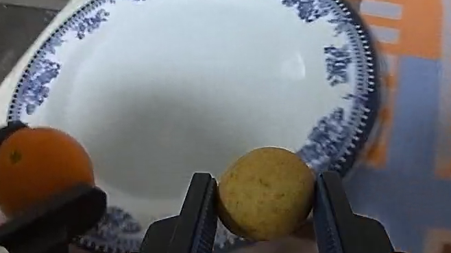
After a left-right flip of the image, is the round yellow fruit @ x=266, y=201 to the right or left of the orange @ x=43, y=170?
=> left
Sweeping your eyes across the image from right to left, which do you reach first, the round yellow fruit @ x=266, y=201 or the orange @ x=43, y=170?
=> the round yellow fruit
